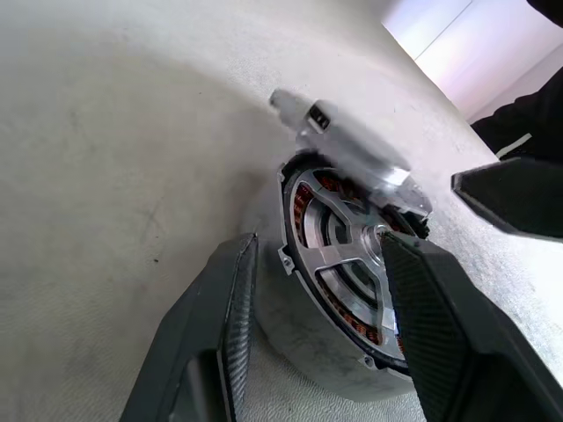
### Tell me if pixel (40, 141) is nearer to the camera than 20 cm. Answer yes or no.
Yes.

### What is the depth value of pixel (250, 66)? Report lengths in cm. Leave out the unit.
23.0

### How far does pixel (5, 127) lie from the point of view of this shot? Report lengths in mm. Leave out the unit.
108

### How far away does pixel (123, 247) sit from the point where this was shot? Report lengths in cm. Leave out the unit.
10.5

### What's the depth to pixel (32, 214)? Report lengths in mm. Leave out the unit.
96

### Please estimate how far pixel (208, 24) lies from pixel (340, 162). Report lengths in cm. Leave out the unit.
15.9

